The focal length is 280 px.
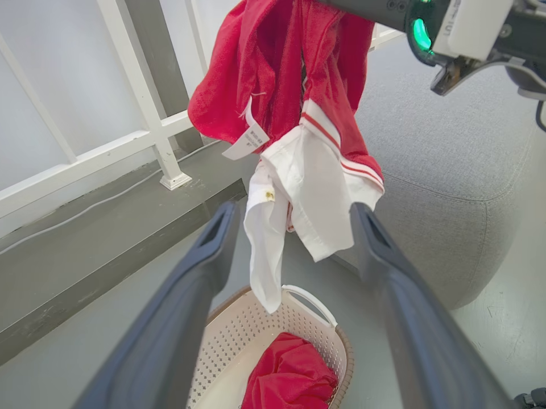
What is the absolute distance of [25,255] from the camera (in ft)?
2.296

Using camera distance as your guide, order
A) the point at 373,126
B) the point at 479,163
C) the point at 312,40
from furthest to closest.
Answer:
the point at 373,126 > the point at 479,163 > the point at 312,40

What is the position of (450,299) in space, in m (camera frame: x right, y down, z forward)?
(0.288, 0.154, 0.435)

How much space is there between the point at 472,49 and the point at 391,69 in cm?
60.3

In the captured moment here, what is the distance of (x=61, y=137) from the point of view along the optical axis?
615 mm

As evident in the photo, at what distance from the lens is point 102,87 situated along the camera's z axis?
83.4cm

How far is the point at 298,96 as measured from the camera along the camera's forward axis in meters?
0.198

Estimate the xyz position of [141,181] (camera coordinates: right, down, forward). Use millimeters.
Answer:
(-419, -75, 897)

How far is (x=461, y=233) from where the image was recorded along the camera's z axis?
1.208ft

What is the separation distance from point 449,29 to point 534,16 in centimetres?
4.9

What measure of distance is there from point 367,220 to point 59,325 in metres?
0.789

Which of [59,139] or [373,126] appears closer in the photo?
[373,126]

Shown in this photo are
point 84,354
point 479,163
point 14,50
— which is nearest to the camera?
point 479,163

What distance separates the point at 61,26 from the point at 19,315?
2.331ft

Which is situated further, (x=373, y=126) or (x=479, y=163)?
(x=373, y=126)

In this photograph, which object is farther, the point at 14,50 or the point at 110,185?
the point at 110,185

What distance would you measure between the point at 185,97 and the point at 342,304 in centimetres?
83.3

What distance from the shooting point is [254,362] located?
530 millimetres

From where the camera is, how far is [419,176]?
1.282ft

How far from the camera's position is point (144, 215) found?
77.4cm

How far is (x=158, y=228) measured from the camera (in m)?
0.730

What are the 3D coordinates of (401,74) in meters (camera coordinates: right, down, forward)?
(0.292, -0.297, 0.601)

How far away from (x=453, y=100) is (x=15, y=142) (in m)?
1.067
